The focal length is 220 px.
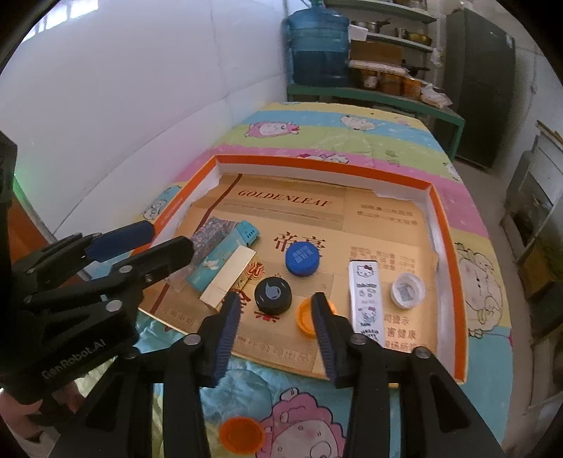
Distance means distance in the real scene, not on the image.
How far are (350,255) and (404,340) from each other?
0.09 m

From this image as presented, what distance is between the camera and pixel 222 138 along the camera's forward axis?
1.376 ft

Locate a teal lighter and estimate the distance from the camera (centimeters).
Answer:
(221, 255), 18.9 centimeters

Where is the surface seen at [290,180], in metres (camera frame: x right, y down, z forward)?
(0.016, -0.079, 0.277)

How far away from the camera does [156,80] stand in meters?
0.23

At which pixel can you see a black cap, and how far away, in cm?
(273,295), 16.3 cm

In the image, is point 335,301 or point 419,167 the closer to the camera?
point 335,301

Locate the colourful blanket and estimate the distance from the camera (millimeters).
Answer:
(316, 134), 388 millimeters

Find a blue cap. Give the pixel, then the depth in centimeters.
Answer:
(301, 258), 17.9 centimeters

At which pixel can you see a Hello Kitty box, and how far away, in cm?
(365, 298), 15.3 cm

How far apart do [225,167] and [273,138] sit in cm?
14.7

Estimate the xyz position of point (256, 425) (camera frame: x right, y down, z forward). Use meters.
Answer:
(-0.014, 0.122, 0.104)

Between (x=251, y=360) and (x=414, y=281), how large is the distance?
14.6cm

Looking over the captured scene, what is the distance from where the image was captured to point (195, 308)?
173 mm

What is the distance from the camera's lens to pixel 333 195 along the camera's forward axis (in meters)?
0.25

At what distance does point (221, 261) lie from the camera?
0.609 ft

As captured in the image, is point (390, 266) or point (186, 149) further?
point (186, 149)

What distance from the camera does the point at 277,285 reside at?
168 mm

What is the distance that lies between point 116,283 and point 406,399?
0.406 feet

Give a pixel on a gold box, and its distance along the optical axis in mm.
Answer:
(228,277), 170 mm

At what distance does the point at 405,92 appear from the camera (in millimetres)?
660

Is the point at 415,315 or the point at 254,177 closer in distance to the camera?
the point at 415,315

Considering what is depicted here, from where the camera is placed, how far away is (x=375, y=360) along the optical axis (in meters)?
0.06
